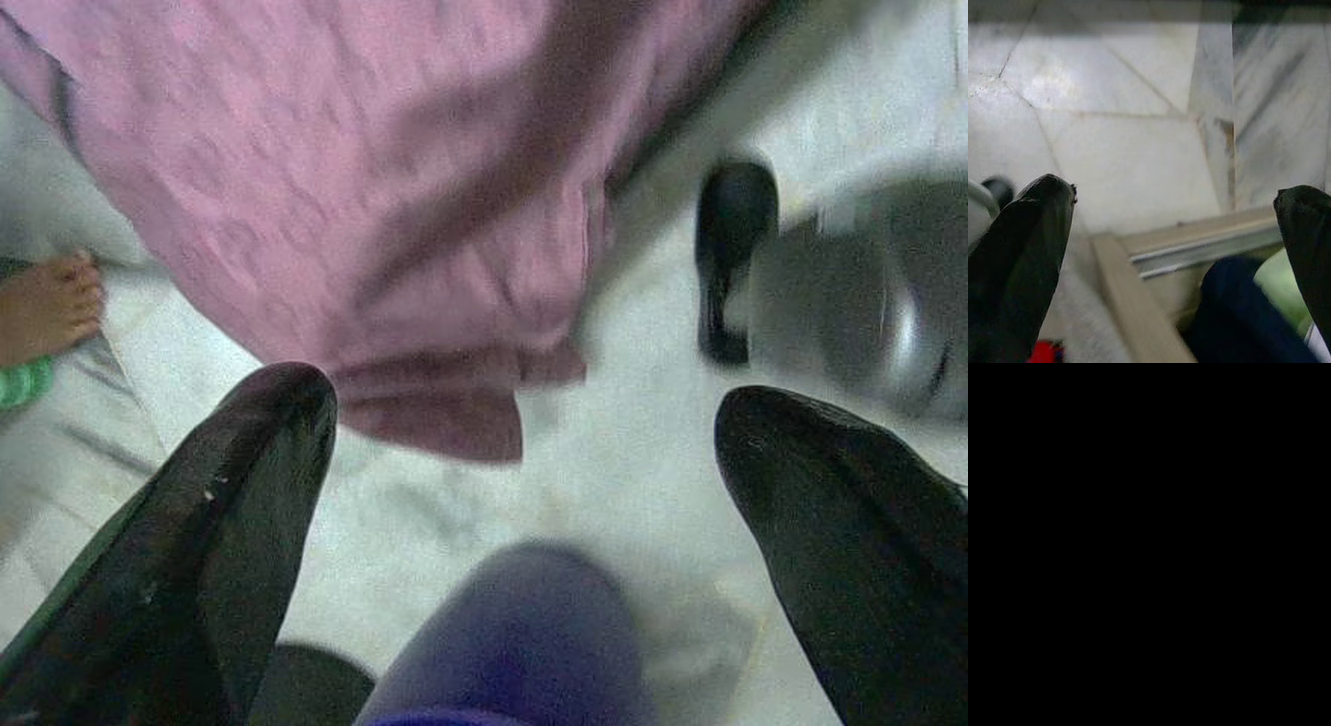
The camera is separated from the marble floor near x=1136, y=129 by 64.5 centimeters.
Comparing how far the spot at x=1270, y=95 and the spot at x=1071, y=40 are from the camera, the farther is the spot at x=1270, y=95.
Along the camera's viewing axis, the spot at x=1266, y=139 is 76.7 centimeters out.
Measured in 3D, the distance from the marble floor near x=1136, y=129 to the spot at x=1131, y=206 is 16.3 centimeters.
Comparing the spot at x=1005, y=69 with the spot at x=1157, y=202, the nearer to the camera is the spot at x=1005, y=69.
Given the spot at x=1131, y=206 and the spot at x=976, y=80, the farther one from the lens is the spot at x=1131, y=206.
